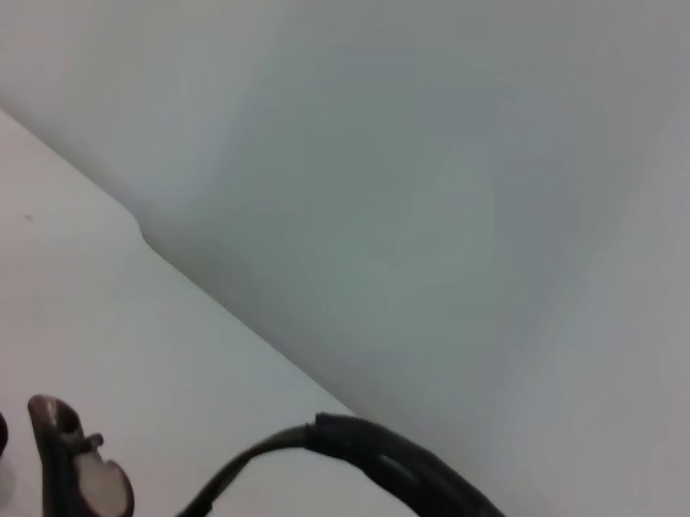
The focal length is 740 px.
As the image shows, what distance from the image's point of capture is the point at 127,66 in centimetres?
62.6

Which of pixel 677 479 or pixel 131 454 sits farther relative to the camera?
pixel 677 479

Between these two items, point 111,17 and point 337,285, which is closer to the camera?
point 337,285

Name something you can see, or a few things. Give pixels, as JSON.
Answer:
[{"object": "handle", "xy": [399, 465]}]

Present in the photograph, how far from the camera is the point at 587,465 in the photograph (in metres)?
0.456

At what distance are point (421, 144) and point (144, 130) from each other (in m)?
0.253

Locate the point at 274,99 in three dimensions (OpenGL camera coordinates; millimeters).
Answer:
(-52, 119, -552)

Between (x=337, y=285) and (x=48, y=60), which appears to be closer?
(x=337, y=285)

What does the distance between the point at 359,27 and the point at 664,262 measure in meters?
0.252

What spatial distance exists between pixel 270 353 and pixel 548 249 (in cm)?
20.0

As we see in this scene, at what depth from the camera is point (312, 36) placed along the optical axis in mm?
533

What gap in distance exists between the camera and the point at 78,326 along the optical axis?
1.465ft

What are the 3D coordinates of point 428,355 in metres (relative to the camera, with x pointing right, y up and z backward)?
(0.057, -0.066, -0.502)

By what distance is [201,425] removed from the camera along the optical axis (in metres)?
0.415

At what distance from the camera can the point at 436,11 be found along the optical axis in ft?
1.588

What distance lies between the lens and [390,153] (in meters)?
0.506

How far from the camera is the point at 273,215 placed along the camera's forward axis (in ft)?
1.831

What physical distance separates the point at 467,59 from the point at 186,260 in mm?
273
